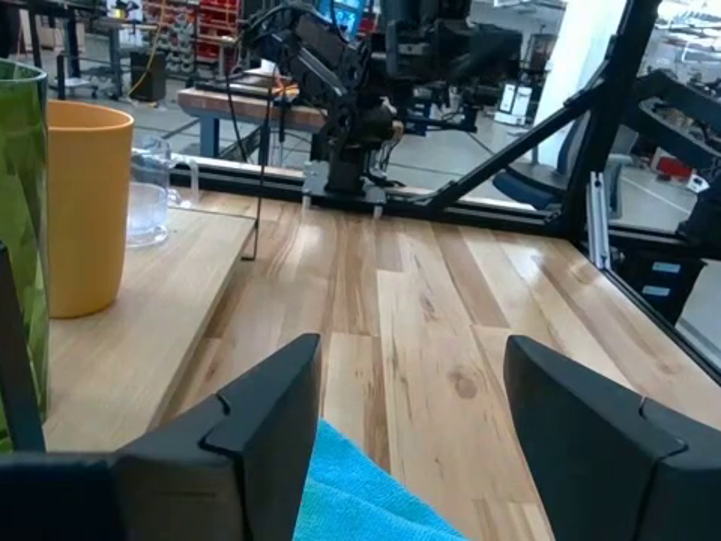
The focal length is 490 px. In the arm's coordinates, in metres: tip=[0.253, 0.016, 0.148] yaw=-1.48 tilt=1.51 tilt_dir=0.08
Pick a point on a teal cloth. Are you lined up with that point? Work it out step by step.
Teal cloth: pixel (374, 504)
Where the gripper would land, going straight down: below the image
Offset right in the image ≈ 0.010 m
Offset up in the image ≈ 0.092 m
Image right, in the arm's axes = (cos(yaw), sin(yaw)) = (cos(-1.48), sin(-1.48)) = (0.091, -0.996)
Image up, in the arm's axes = (-sin(yaw), cos(yaw)) = (0.996, 0.091)
Move = offset right * image right + offset up * image up = 0.010 * (0.091, -0.996) + 0.092 * (0.996, 0.091) = (0.093, -0.002) m
Target = tip + move = (0.253, 0.016) + (0.093, -0.002) = (0.346, 0.014) m
Length of the move = sqrt(0.093^2 + (-0.002)^2) = 0.093 m
Lined up (within 0.02 m)? 0.093 >= 0.02, so no
